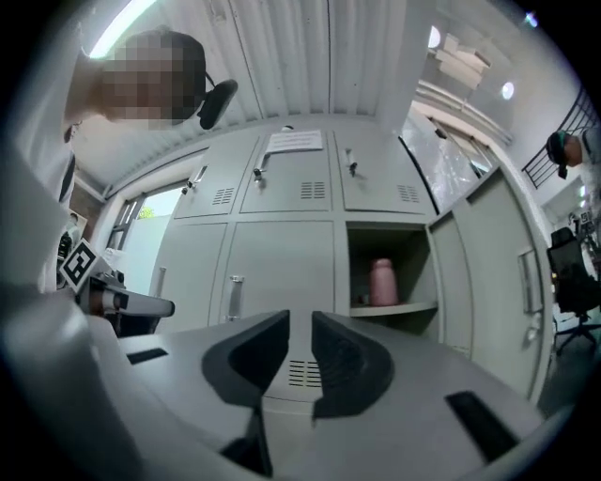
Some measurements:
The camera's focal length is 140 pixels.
Figure out whether point 269,333 or point 311,120 is nearer the camera. Reply in plain English.
=> Point 269,333, it seems.
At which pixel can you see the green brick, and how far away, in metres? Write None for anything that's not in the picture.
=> None
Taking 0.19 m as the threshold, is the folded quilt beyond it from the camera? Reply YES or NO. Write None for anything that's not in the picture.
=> None
If I'm looking through this camera, how far away is point 238,159? Reply in plain English.
=> 0.487 m or so.
Give me the depth of the pink bottle. Reply in plain English. Write None for anything that's not in the picture.
=> About 0.361 m from the camera.
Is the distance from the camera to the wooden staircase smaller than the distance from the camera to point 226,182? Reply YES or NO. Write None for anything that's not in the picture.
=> None
